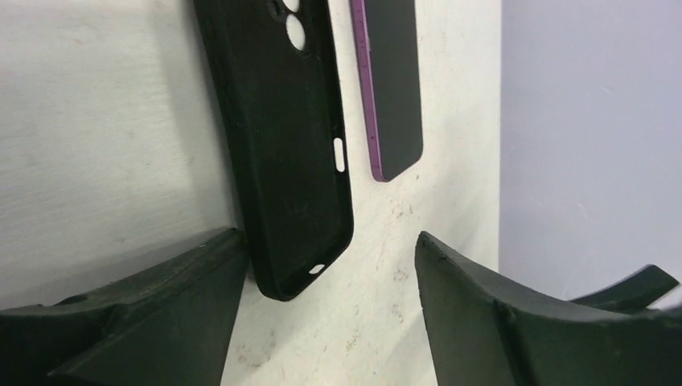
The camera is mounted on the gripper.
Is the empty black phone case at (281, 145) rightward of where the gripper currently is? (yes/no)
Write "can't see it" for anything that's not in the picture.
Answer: No.
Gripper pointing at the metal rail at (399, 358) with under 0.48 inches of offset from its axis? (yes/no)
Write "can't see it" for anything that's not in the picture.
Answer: can't see it
